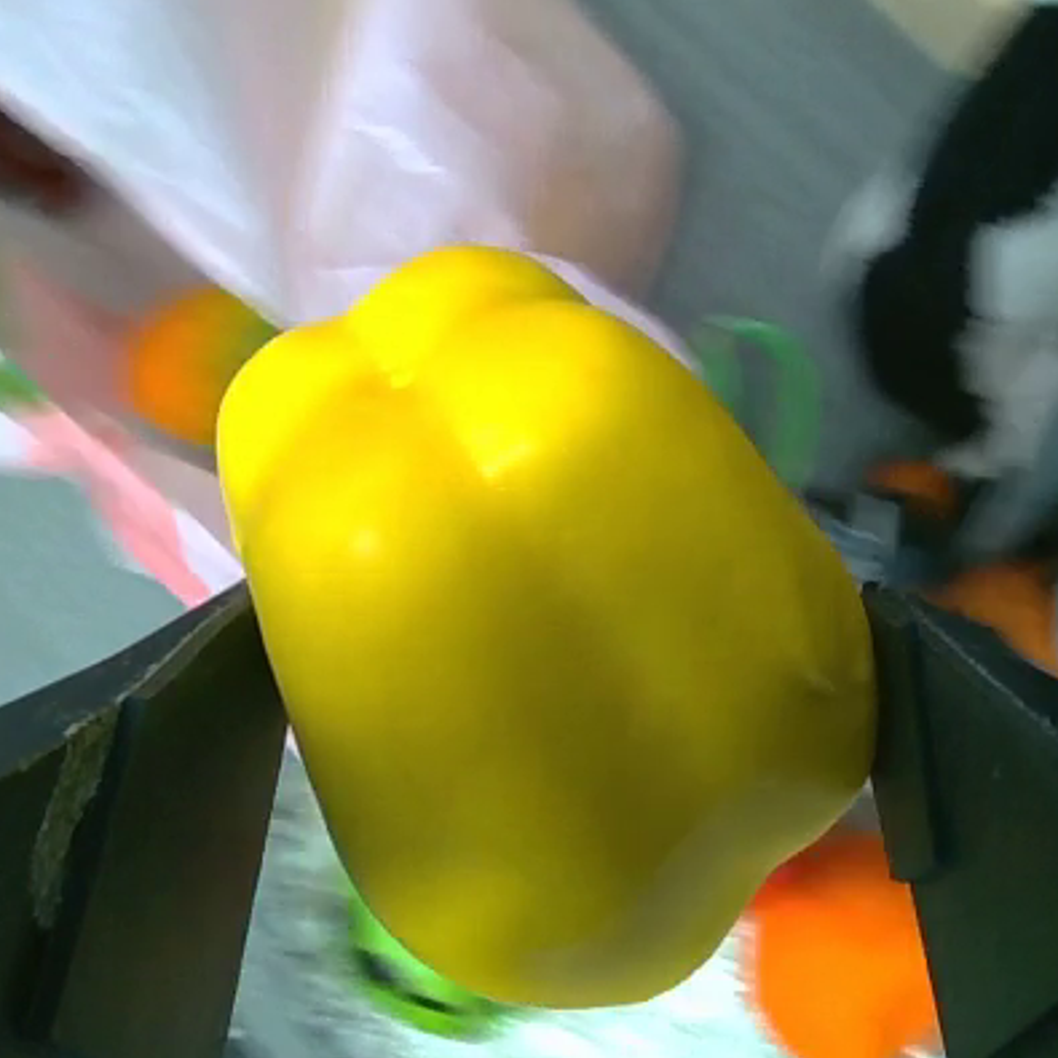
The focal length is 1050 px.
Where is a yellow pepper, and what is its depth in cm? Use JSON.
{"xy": [566, 636], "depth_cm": 10.6}
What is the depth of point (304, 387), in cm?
12.2
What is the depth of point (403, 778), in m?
0.109
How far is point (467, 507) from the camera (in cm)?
10.4
